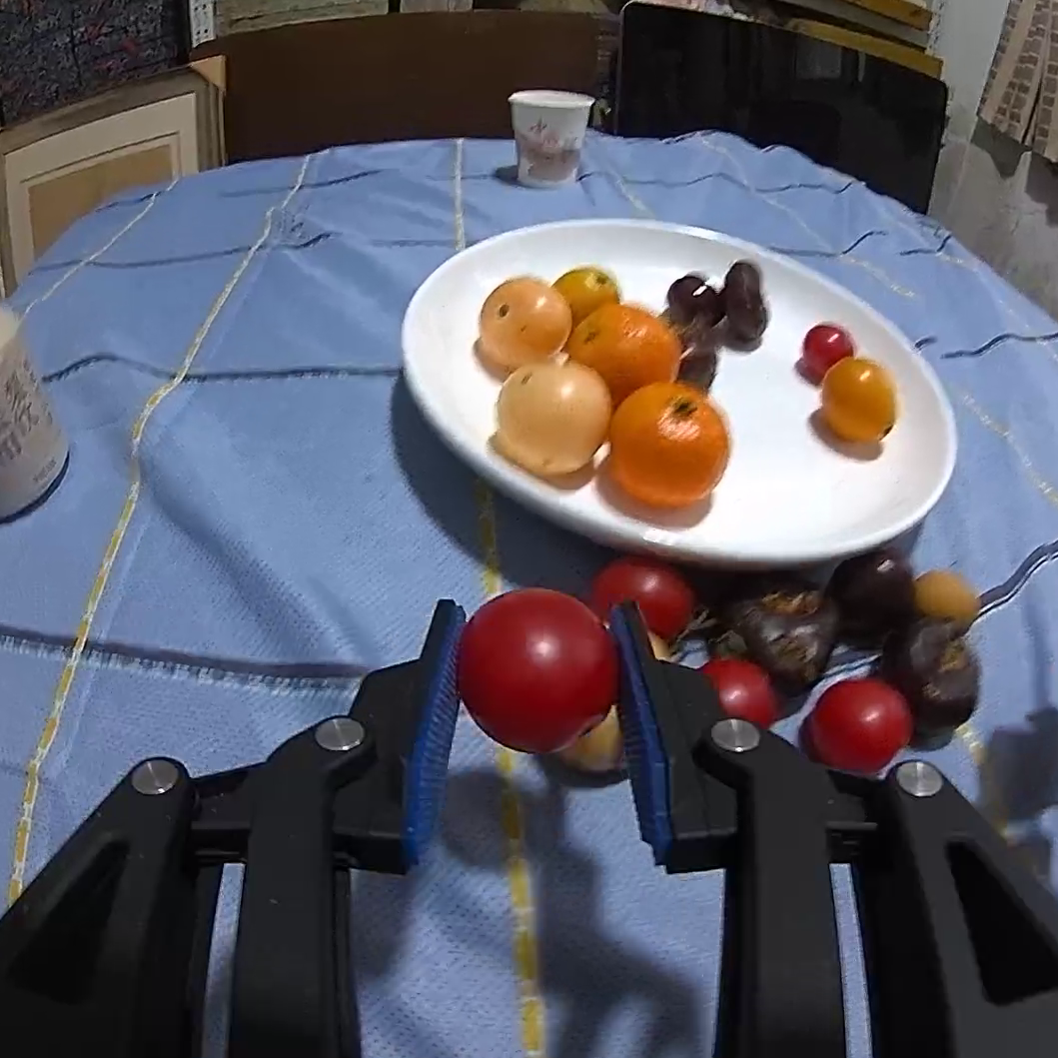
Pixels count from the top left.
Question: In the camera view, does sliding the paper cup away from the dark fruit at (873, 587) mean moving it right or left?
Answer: left

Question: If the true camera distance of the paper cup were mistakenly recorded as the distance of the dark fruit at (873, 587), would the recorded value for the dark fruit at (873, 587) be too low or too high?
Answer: too high

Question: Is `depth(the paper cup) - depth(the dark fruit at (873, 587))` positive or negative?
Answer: positive

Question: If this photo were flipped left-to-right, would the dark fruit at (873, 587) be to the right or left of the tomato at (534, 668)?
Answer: left

